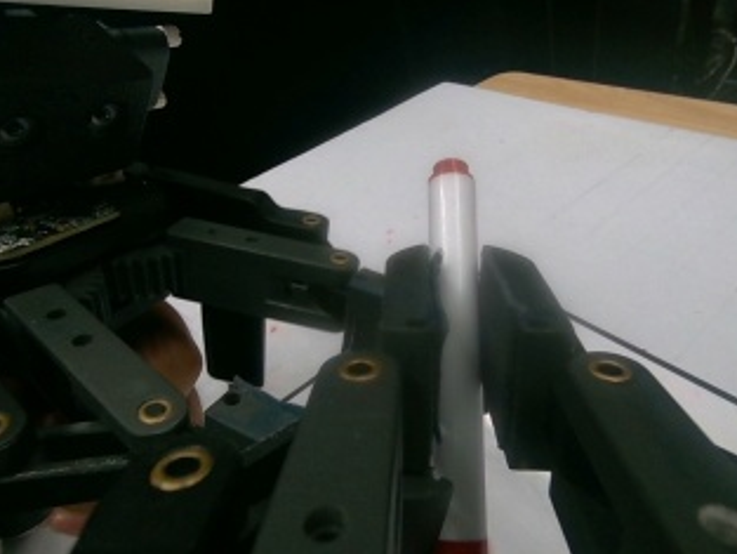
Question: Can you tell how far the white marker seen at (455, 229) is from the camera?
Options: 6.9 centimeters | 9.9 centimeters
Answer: 9.9 centimeters

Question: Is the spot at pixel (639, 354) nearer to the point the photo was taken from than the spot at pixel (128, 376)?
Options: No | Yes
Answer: No

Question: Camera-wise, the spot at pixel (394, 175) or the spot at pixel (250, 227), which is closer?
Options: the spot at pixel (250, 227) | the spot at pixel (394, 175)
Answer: the spot at pixel (250, 227)

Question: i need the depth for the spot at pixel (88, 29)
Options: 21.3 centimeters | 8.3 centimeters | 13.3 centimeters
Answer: 13.3 centimeters

